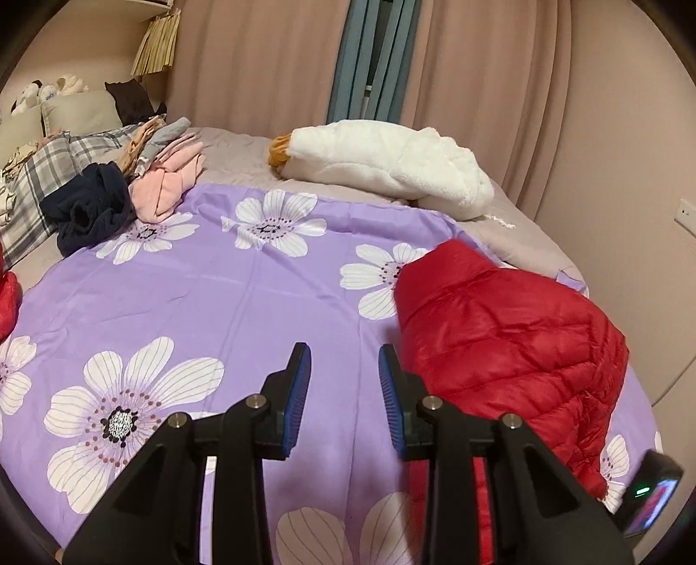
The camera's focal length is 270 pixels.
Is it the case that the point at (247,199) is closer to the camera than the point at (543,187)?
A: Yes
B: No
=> A
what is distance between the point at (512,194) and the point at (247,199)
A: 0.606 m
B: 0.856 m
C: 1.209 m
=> C
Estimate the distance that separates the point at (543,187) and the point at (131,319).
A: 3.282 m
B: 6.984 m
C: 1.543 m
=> C
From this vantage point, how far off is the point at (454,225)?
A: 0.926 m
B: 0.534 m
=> B
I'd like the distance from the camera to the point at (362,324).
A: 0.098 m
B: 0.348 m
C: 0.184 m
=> B
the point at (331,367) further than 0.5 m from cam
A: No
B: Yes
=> A
